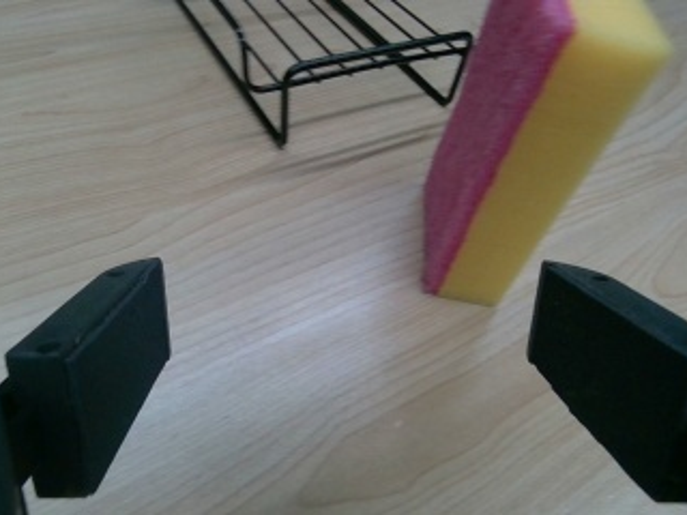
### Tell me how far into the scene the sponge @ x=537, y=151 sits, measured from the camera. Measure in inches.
5.3 in

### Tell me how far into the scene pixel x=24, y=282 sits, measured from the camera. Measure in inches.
6.7 in

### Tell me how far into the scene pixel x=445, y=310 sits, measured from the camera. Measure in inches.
7.5 in

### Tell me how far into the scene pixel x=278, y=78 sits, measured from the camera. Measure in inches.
10.9 in

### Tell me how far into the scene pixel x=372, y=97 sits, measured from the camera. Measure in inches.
10.9 in

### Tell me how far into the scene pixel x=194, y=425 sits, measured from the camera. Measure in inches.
5.8 in

